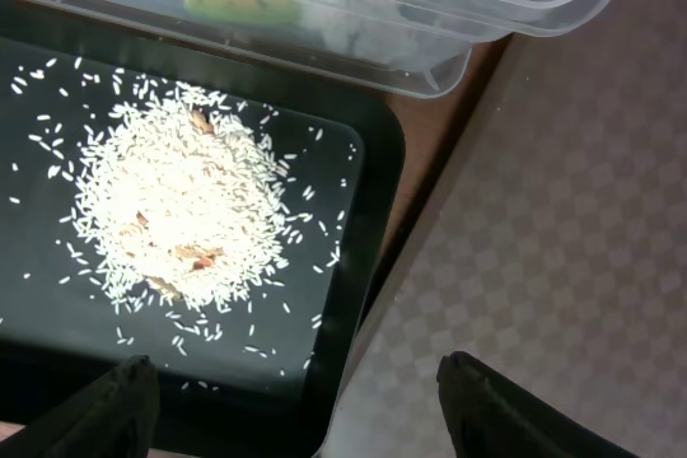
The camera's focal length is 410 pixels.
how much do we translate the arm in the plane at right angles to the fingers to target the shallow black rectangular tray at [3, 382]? 15.7 centimeters left, 9.8 centimeters down
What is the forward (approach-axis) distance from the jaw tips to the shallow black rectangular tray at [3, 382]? 9.0 centimeters
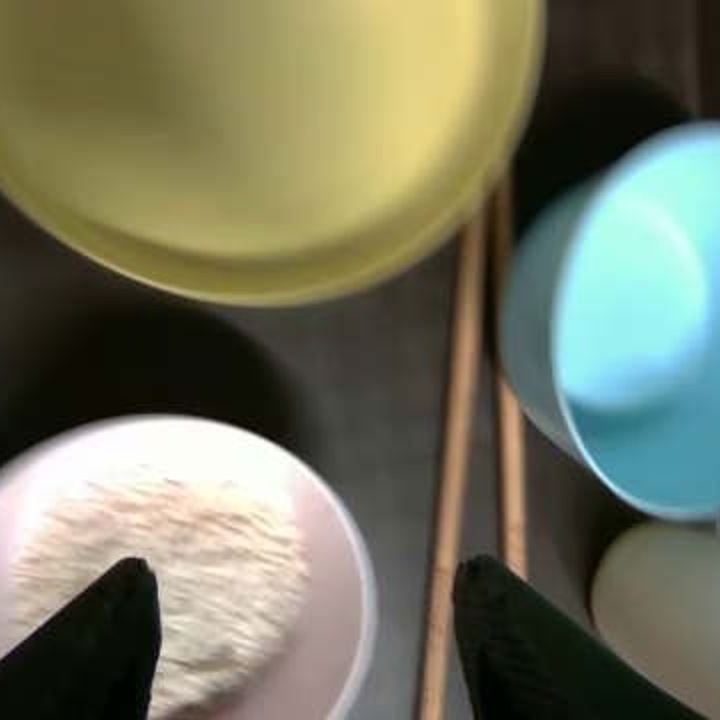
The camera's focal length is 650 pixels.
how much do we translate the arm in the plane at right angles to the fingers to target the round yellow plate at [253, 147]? 1.5 centimeters left, 4.2 centimeters up
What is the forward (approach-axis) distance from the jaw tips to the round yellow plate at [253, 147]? 15.0 centimeters
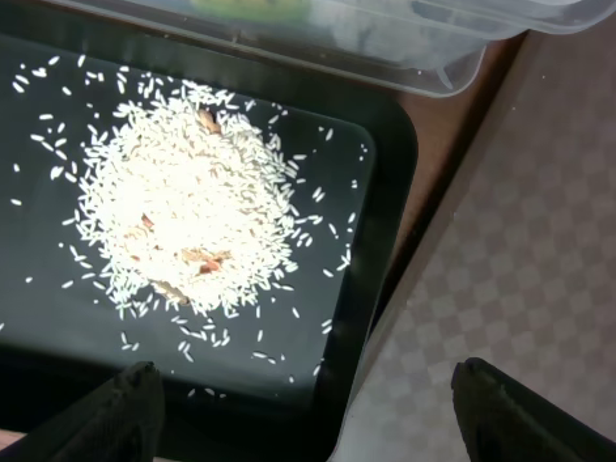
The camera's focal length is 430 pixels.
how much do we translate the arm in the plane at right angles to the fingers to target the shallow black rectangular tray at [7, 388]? 15.7 centimeters left, 9.9 centimeters down
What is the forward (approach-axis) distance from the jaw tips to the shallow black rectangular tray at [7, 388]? 9.2 centimeters
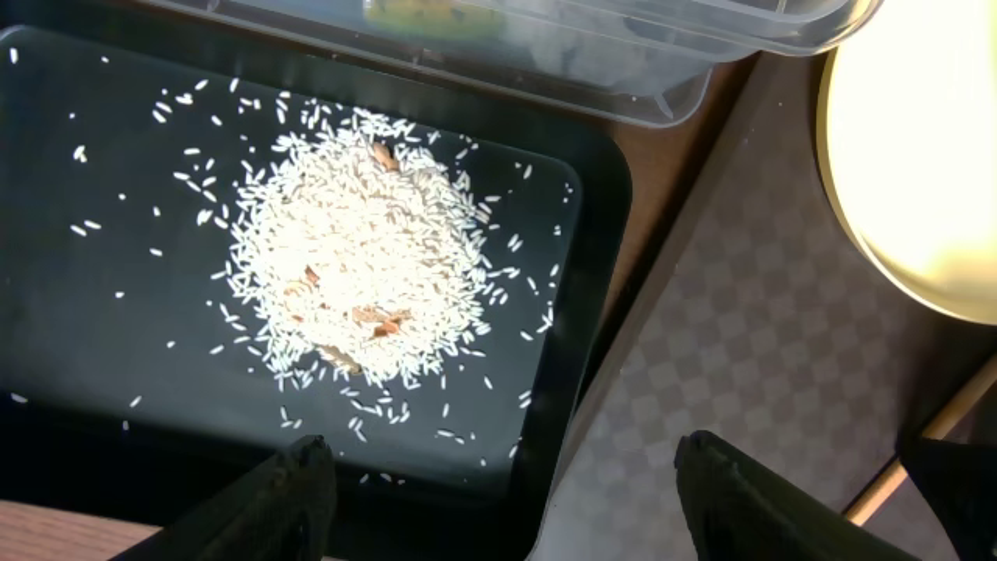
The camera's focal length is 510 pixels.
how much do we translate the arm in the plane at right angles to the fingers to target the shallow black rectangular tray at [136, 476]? 16.0 centimeters left, 10.0 centimeters down
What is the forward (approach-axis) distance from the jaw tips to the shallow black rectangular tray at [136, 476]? 8.8 centimeters
